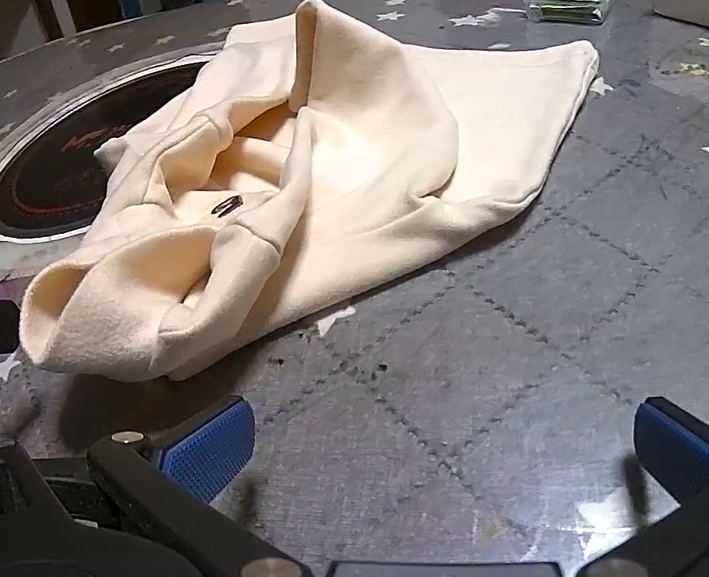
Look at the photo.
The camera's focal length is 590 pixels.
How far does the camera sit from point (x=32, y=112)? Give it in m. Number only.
0.51

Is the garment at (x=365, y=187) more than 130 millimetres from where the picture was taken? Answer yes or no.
Yes.

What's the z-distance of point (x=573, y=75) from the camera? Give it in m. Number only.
0.30

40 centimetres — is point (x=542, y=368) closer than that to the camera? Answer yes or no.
Yes.

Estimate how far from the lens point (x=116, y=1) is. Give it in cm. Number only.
251

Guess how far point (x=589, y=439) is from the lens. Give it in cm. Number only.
16

